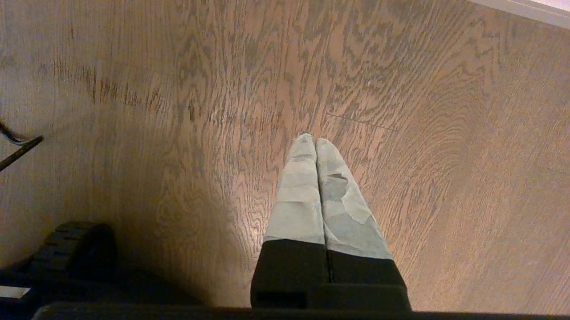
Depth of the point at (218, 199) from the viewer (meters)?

0.559 meters

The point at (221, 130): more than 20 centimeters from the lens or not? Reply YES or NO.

YES

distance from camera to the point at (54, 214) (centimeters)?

56.6 centimeters

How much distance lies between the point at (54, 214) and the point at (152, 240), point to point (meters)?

0.198 meters

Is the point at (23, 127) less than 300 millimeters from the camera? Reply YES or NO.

NO

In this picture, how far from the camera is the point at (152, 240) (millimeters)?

586 millimeters

